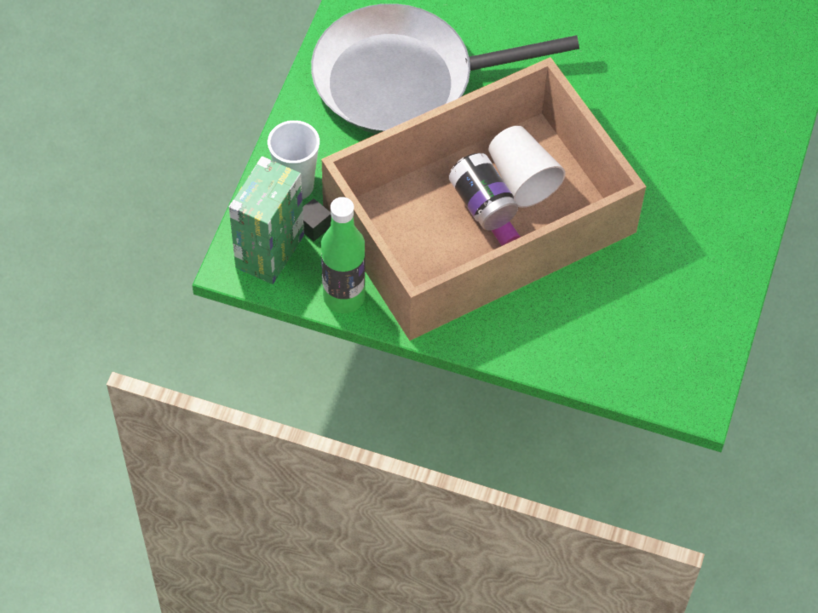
what depth is the pan at pixel 401,64 at
[a] 34.5 ft [b] 18.6 ft [c] 10.0 ft [d] 5.4 ft
Answer: [c]
Find the distance between the cup at pixel 525,166 and the camera.
[a] 15.4 ft [b] 41.3 ft [c] 9.4 ft [d] 25.2 ft
Answer: [c]
For this image, determine the depth of the box at pixel 267,220.
[a] 5.0 ft [b] 8.9 ft
Answer: [b]
Report the depth value at the block at pixel 315,220.
[a] 4.6 ft [b] 9.4 ft
Answer: [b]
From the camera, how far is pixel 669,82?
[a] 5.6 ft [b] 10.0 ft [c] 3.2 ft
Answer: [b]
Depth reading at pixel 53,554?
[a] 50.0 ft [b] 11.4 ft [c] 23.8 ft
Answer: [b]
Which has the larger distance to the camera, pixel 271,75 or pixel 653,87?
[a] pixel 653,87 [b] pixel 271,75
Answer: [b]
Could you estimate how far pixel 741,215 is from the camera?
[a] 6.7 ft [b] 4.6 ft [c] 9.6 ft [d] 3.2 ft
Answer: [c]
